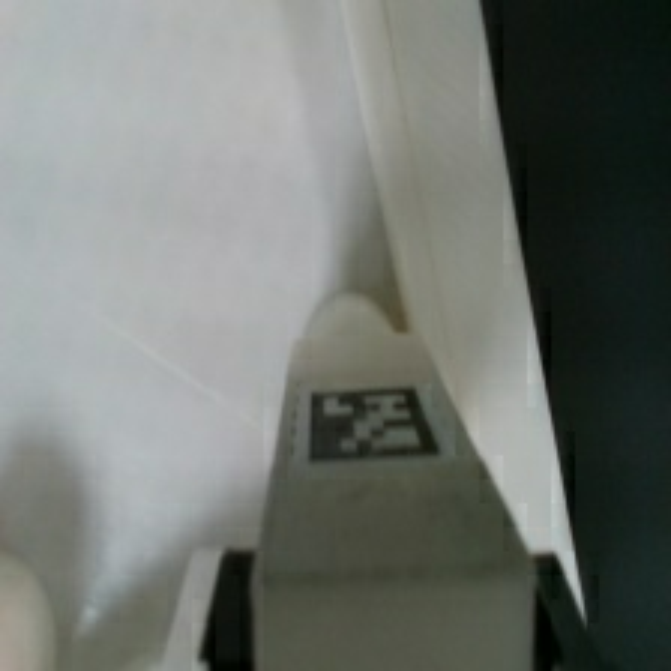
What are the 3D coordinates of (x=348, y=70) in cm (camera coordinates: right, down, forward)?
(0.2, -4.1, 13.1)

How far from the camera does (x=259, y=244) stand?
0.135 metres

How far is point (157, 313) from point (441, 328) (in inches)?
3.14

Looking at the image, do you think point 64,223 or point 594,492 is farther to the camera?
point 594,492

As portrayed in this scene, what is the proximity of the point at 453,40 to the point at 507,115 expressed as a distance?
0.118ft

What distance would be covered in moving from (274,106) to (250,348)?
0.129 feet

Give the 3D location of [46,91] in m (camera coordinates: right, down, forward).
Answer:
(-0.079, -0.036, 0.127)

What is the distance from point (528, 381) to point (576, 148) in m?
0.048

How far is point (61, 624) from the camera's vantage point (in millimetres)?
143

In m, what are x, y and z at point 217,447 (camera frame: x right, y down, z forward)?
(-0.037, 0.020, 0.141)

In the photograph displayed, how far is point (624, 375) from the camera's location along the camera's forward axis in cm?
14.8

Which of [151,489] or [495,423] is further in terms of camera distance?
[151,489]

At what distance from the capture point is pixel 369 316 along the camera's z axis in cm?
13.6

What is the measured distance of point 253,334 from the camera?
0.451 ft

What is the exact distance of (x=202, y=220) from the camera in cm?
13.3

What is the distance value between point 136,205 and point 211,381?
34 mm

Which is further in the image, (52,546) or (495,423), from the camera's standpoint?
(52,546)

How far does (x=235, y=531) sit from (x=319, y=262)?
53 millimetres

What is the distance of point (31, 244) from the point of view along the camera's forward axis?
0.431 ft

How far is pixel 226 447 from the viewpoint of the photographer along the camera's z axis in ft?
0.462

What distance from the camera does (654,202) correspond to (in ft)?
0.467
